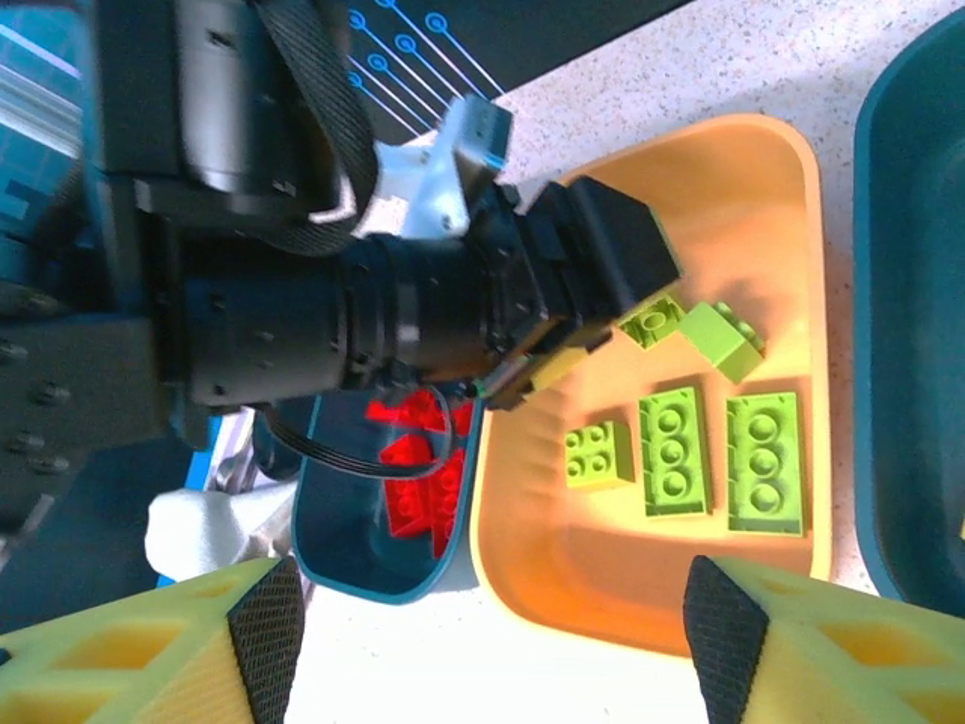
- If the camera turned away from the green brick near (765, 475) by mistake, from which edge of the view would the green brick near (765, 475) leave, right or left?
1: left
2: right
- 2
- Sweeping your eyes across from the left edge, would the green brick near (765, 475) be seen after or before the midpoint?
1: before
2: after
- 2
